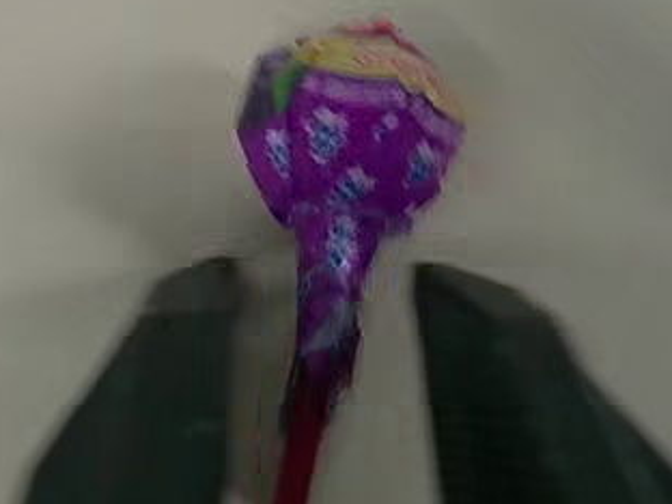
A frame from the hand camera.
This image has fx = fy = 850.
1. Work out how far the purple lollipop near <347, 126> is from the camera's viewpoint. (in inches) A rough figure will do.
4 inches
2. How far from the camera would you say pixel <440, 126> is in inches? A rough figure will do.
4 inches
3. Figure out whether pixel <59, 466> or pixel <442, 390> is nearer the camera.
pixel <59, 466>
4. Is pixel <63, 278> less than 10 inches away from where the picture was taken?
yes
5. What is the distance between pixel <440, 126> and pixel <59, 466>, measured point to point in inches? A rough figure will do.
2 inches
